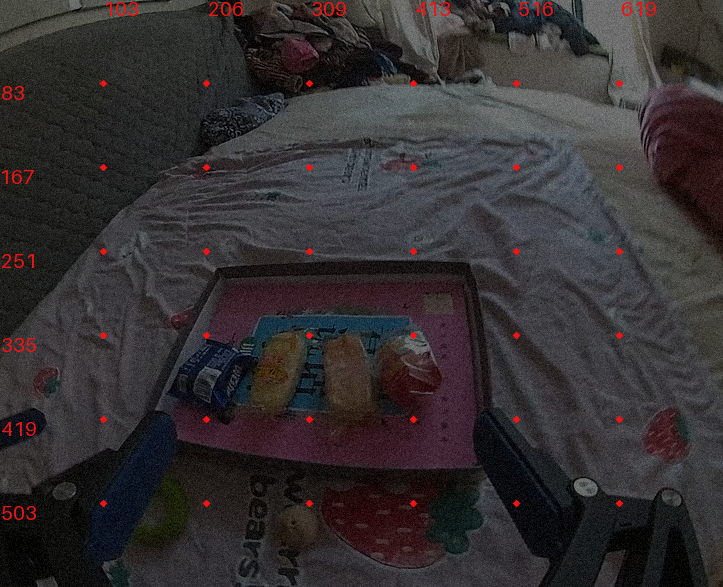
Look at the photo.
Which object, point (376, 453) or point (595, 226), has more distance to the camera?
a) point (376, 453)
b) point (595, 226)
b) point (595, 226)
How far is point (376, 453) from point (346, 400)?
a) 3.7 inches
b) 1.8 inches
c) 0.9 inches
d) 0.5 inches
b) 1.8 inches
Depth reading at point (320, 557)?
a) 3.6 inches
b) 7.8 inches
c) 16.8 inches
b) 7.8 inches
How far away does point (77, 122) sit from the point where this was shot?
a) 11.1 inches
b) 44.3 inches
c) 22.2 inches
c) 22.2 inches
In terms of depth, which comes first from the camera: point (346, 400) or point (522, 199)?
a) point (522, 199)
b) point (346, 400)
b) point (346, 400)
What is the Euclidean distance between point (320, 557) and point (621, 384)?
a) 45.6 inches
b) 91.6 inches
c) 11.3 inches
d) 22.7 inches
c) 11.3 inches
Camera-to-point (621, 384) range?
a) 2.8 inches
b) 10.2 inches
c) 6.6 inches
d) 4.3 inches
b) 10.2 inches
